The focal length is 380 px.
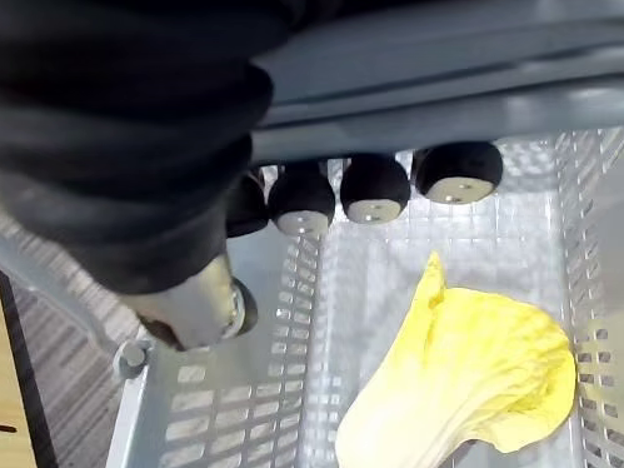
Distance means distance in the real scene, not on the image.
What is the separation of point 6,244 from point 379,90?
0.452ft

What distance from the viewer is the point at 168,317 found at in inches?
3.31

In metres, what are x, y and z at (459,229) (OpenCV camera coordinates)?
(0.127, -0.004, 0.332)

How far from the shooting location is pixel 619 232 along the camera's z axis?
0.211 meters

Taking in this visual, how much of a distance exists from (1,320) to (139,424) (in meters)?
1.082

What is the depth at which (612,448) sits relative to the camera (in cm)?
22.7

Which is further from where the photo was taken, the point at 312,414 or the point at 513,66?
the point at 312,414

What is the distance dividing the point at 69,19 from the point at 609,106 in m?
0.093

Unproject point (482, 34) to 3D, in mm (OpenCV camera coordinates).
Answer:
(28, -33, 63)

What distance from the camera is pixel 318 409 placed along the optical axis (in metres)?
0.328

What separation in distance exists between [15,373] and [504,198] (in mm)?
1101

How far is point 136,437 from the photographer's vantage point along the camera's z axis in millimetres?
162

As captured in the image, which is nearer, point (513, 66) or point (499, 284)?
point (513, 66)

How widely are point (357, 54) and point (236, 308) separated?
69 millimetres

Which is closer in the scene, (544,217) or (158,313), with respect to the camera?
(158,313)

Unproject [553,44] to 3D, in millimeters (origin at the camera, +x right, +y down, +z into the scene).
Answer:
(41, -32, 65)

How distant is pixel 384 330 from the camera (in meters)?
0.333

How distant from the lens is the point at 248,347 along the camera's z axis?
0.247 m

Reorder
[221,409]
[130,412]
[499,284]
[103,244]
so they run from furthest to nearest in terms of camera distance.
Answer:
[499,284] > [221,409] > [130,412] > [103,244]

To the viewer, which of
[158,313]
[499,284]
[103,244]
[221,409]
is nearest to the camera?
[103,244]

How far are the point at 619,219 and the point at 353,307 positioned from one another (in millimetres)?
200

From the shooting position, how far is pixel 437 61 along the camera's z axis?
6.8cm

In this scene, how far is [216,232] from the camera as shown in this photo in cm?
7.1
